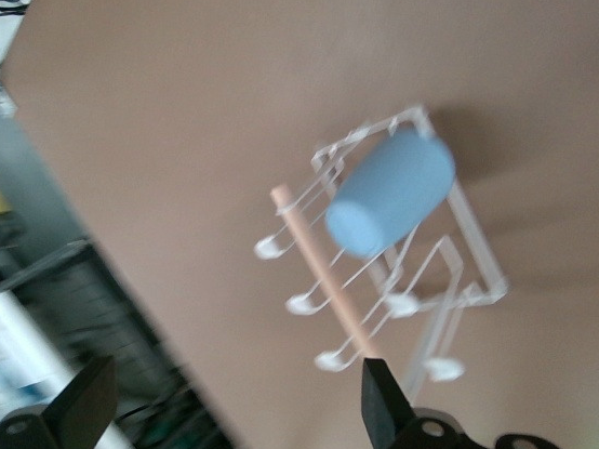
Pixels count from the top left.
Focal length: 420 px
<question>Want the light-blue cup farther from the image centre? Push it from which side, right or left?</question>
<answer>left</answer>
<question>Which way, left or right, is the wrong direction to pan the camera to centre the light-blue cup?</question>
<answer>left</answer>
